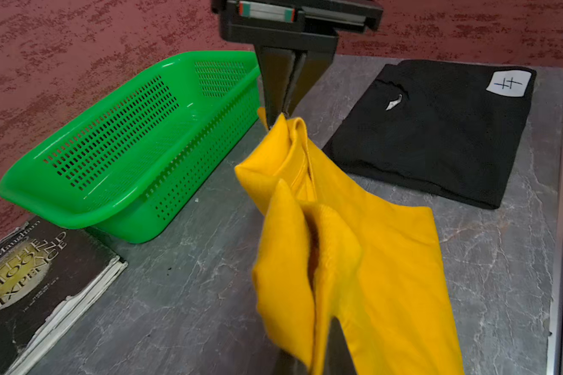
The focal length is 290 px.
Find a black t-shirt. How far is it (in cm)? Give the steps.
Location: (438, 129)
Opposite edges: (358, 100), (519, 141)
Apparent span = √((519 - 358)² + (141 - 100)²) = 166 px
Actual span ≈ 24.3 cm
Distance = focal length · actual span / apparent span = 290 · 24.3 / 166 = 42.5 cm
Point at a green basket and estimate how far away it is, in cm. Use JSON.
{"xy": [120, 146], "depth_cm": 53.1}
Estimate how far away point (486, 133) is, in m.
0.382
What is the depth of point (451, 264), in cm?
29.1
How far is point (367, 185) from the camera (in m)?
0.384
